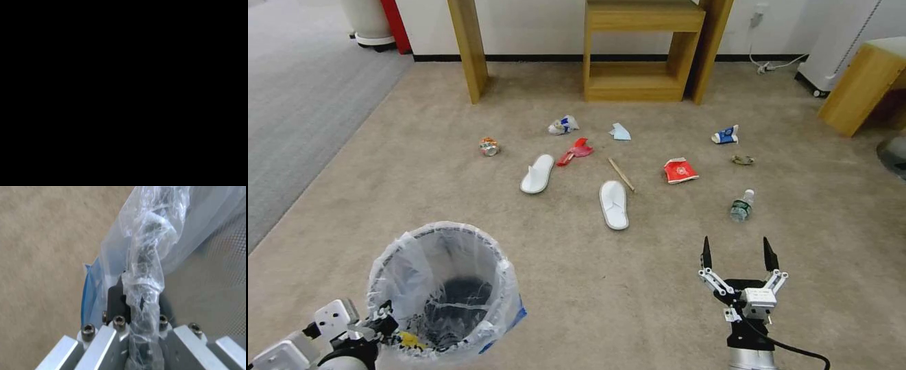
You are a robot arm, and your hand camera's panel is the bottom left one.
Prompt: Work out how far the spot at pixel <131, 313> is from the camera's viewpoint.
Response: It's about 106 millimeters away.

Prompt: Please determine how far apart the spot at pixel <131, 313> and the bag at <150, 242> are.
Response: About 39 millimeters apart.

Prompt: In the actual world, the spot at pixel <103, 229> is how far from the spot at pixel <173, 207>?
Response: I'd say 517 millimeters.

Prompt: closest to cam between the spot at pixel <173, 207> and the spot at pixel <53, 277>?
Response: Going with the spot at pixel <173, 207>.

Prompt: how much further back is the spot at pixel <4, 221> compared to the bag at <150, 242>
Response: Just about 384 millimeters.

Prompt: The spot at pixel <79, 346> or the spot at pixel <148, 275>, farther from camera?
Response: the spot at pixel <148, 275>

